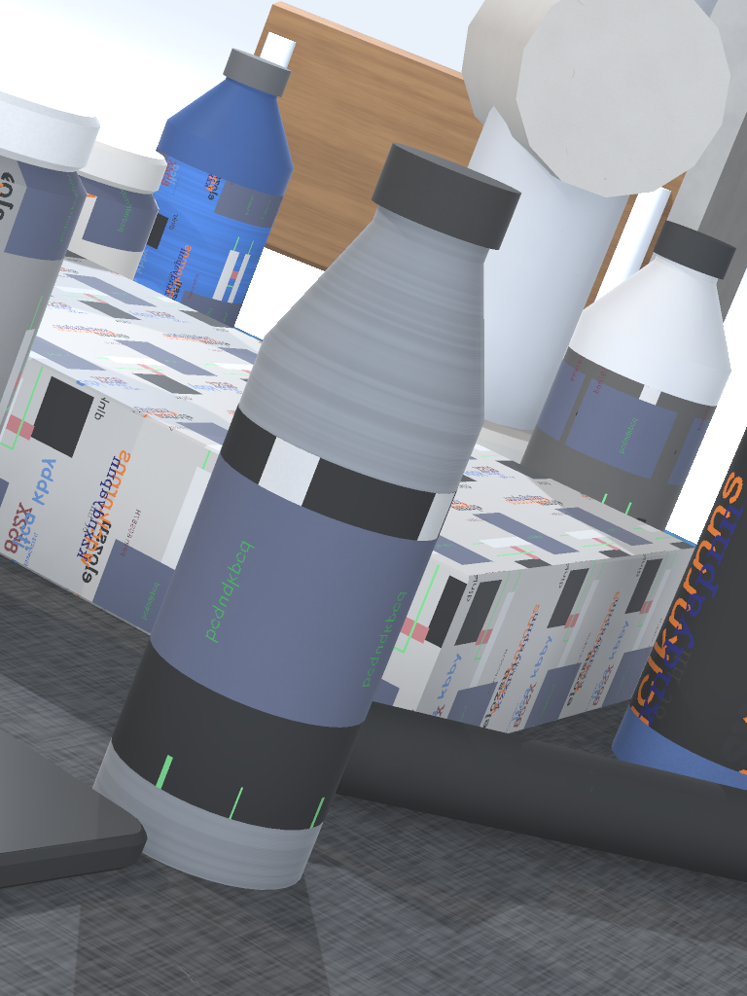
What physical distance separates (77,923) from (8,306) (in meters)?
0.191

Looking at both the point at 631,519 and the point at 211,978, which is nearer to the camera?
the point at 211,978

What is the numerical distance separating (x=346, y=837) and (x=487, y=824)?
5.4 cm

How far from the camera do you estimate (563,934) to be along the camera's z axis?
0.592m

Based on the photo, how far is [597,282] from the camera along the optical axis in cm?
233.2

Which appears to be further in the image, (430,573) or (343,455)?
(430,573)

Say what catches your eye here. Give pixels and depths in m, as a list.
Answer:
- bottle (313, 537): 0.522 m

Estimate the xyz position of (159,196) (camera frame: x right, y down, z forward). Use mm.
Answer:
(-101, -141, 1155)

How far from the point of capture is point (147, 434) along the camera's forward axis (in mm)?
697

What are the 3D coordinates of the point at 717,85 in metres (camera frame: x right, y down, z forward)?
(0.145, -0.174, 1.039)

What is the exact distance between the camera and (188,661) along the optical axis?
534mm

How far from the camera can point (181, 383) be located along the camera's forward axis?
2.505 ft

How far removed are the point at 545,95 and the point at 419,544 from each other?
52.7 cm

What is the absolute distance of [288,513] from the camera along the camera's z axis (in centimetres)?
52.2

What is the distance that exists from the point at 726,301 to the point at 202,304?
2.449 meters

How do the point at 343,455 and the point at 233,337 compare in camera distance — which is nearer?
the point at 343,455

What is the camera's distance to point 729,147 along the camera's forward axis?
3.266 meters

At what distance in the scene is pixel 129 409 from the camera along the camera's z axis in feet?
2.296
